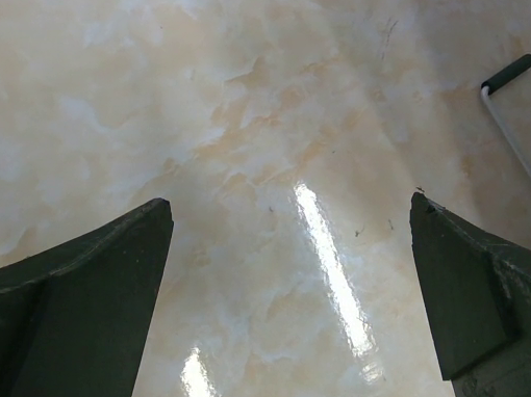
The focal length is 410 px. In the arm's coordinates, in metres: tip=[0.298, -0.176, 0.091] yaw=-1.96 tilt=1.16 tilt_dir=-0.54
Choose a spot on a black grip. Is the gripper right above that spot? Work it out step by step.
Black grip: at (524, 63)
Spot straight below the gripper: (245, 225)
Gap right in the picture ≈ 0.200 m
Gap up in the picture ≈ 0.120 m
Picture right, in the arm's axes = (cos(yaw), sin(yaw)) = (cos(-1.96), sin(-1.96)) = (-0.379, -0.925)
Picture up, in the arm's axes = (-sin(yaw), cos(yaw)) = (0.925, -0.379)
Move = gap right × picture right + gap up × picture up = 0.200 × (-0.379, -0.925) + 0.120 × (0.925, -0.379) = (0.035, -0.230) m
New position = tip + move = (0.298, -0.176) + (0.035, -0.230) = (0.333, -0.406) m
Distance to move = √(0.035² + (-0.230)²) = 0.233 m
Lined up (within 0.02 m)? 0.233 ≥ 0.02, so no
